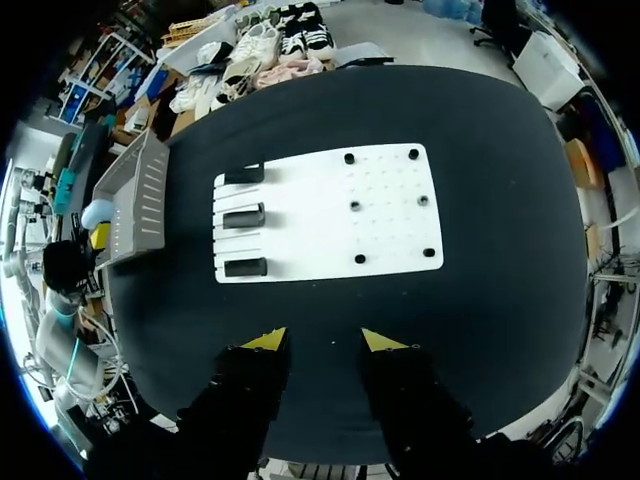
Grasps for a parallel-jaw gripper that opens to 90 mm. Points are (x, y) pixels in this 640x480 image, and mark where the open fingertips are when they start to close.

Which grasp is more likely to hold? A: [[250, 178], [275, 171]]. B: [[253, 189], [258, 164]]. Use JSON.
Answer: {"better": "B", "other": "finger_hits_object"}

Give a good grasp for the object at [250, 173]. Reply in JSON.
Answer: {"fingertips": [[248, 192], [249, 164]]}

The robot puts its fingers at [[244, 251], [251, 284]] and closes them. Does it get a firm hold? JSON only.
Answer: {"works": true}

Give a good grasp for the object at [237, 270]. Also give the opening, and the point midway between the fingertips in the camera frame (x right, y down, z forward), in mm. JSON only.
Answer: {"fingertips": [[250, 250], [253, 283]], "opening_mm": 42, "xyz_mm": [-92, 20, 256]}

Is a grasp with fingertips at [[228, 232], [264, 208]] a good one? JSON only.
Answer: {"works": false, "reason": "finger_hits_object"}

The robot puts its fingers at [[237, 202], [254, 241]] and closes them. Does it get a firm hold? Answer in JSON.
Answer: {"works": true}

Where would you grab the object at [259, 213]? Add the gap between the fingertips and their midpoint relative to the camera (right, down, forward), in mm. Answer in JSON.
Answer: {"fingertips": [[250, 204], [252, 236]], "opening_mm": 42, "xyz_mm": [-93, -40, 256]}

